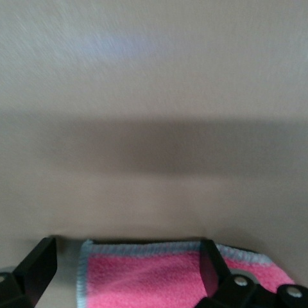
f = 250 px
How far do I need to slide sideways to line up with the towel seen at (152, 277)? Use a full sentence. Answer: The side offset from the fingertips to the towel seen at (152, 277) works out to 0.5 in right.
